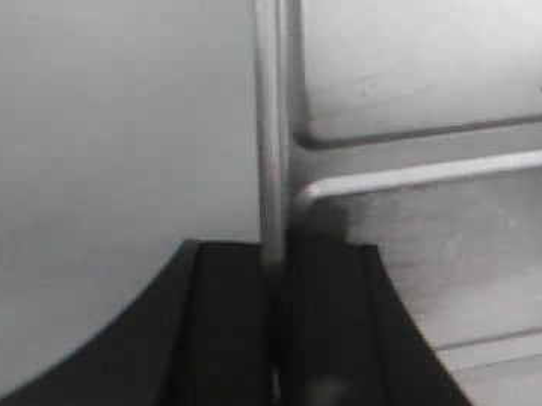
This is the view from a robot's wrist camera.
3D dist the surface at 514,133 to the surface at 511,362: 5cm.
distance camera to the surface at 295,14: 12cm.
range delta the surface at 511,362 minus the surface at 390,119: 3cm.
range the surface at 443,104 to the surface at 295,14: 3cm.
